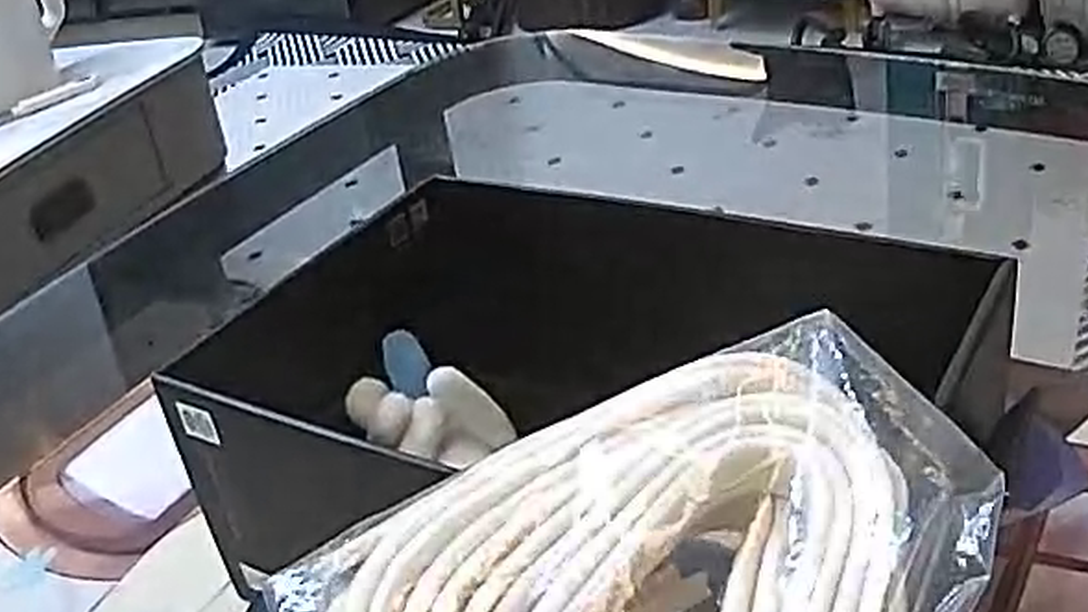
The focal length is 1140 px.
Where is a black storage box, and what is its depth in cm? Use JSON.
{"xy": [555, 296], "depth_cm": 33.3}
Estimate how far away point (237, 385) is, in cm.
28.2
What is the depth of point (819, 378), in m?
0.124
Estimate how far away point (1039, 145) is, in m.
0.514
